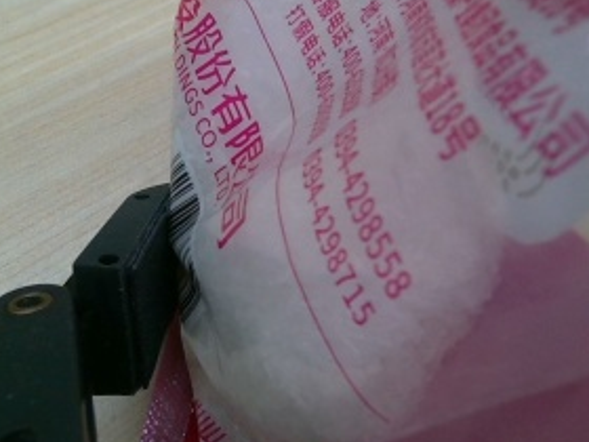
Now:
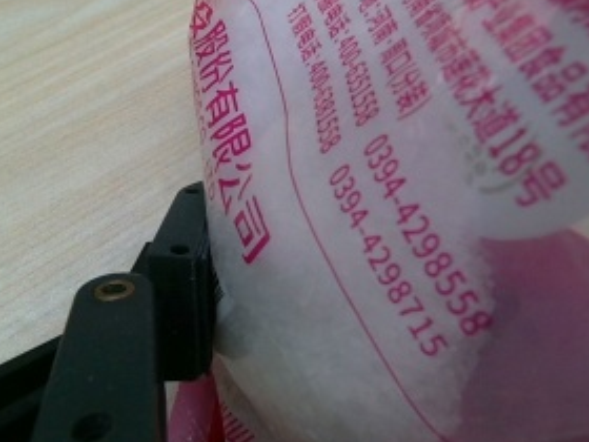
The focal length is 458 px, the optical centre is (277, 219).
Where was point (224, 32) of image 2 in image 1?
[214, 27]
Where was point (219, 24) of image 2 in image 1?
[208, 17]
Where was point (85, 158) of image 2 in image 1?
[64, 149]
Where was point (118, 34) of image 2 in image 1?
[100, 24]
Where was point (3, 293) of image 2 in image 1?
out of view
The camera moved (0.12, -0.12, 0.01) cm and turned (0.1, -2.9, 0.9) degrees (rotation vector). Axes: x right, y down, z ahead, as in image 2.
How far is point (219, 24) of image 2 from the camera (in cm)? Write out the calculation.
In image 1: (208, 17)
Lens distortion: small
Without the rotation = (208, 17) rotated by (-0.1, 2.9, -0.9) degrees = (228, 20)
Disparity in x = 228 - 219 = 9 px, too small to triangulate
Depth by eye ≈ 8.7 cm
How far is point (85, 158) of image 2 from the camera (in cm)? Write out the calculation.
In image 1: (64, 149)
Lens distortion: small
Without the rotation = (64, 149) rotated by (-0.1, 2.9, -0.9) degrees = (91, 154)
Disparity in x = 91 - 85 = 6 px, too small to triangulate
Depth by eye ≈ 12.8 cm
